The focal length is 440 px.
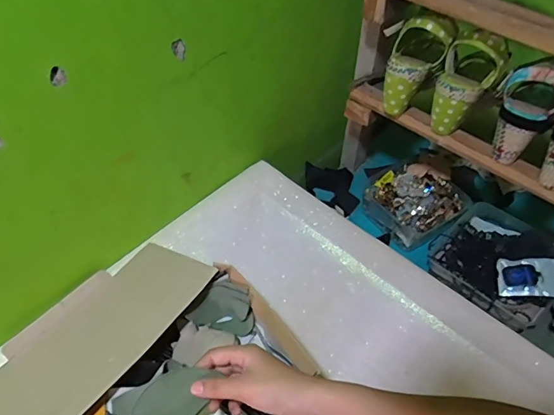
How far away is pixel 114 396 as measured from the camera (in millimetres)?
489

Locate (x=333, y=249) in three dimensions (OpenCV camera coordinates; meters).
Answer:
(0.086, 0.065, 0.675)

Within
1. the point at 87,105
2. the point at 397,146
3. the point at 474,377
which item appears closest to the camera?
the point at 87,105

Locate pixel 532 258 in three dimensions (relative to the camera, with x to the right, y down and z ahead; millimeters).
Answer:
(422, 85, 730)

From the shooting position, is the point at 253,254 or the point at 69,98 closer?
the point at 69,98

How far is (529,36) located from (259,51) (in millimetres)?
350

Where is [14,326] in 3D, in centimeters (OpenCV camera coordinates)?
(-34.6, 15.9, 58.2)

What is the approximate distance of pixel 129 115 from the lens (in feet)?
1.755

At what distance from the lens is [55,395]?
0.478 metres

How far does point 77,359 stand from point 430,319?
45.5cm

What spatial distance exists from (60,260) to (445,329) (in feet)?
1.717

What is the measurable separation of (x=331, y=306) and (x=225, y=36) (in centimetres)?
39.7

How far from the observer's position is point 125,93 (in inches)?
20.47

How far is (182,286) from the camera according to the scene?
549mm

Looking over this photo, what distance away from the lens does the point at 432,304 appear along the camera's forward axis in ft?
2.030

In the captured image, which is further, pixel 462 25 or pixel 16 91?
pixel 462 25

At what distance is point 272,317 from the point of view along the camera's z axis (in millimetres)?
514

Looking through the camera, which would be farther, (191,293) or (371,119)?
(371,119)

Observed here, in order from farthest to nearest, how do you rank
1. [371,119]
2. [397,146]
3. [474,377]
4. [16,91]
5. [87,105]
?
1. [397,146]
2. [371,119]
3. [474,377]
4. [87,105]
5. [16,91]

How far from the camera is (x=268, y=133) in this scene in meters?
0.816

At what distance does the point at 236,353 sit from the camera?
16.78 inches

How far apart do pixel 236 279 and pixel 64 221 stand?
0.225m

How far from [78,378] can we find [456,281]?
0.582 metres
